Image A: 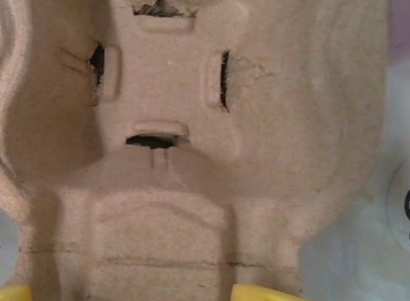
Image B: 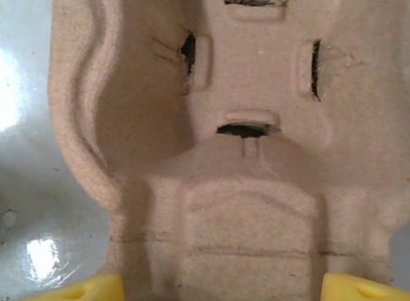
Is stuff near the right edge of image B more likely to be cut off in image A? no
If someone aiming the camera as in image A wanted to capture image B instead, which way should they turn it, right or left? left
